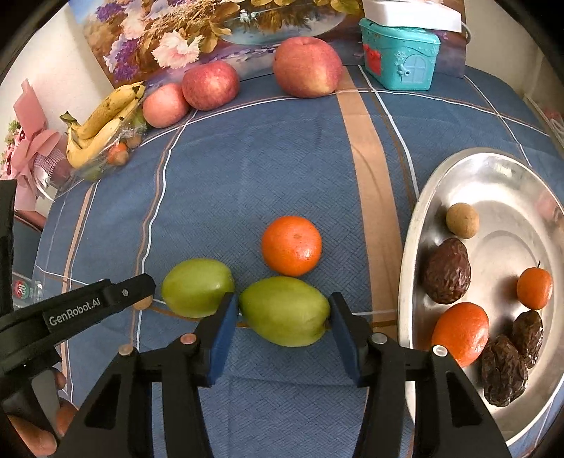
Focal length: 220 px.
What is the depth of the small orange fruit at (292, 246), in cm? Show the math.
Physical size ~ 3.4 cm
Endpoints: (261, 246), (321, 246)
Apparent size = 321 - 261 = 60 px
Distance from the camera = focal length * physical size / apparent size = 220 * 3.4 / 60 = 12.5 cm
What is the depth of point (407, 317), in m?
0.085
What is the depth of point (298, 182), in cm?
15.6
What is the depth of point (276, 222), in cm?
12.5
